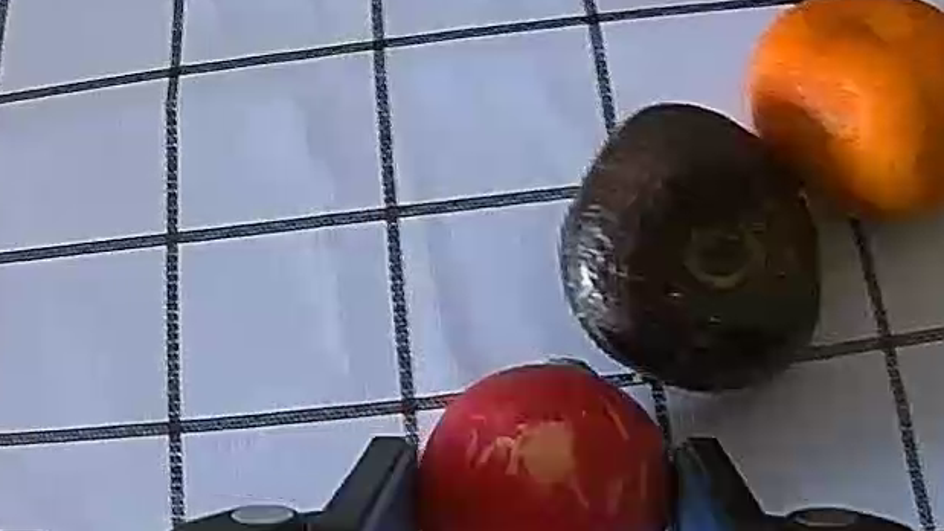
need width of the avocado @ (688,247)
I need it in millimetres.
43 mm
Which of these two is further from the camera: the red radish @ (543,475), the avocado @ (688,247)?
The avocado
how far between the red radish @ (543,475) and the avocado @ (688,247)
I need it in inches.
2 in
